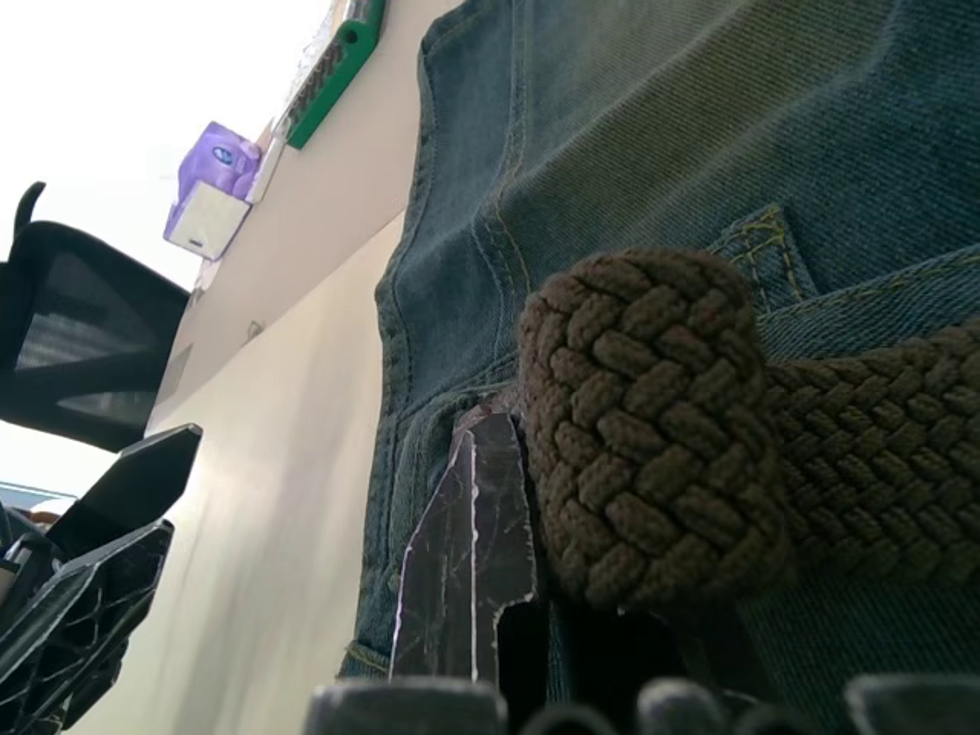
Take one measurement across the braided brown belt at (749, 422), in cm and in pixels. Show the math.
Real size: about 3.0 cm
Opposite edges: (749, 297), (749, 593)
Size in pixels = 593 - 297 = 296 px
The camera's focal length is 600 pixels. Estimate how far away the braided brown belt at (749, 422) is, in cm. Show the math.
Distance from the camera = focal length * real size / size in pixels = 600 * 3.0 / 296 = 6.1 cm
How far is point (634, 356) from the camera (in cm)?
6.2
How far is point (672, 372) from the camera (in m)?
0.061
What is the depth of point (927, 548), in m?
0.071
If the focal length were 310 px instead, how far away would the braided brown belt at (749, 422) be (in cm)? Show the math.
Distance from the camera = focal length * real size / size in pixels = 310 * 3.0 / 296 = 3.1 cm
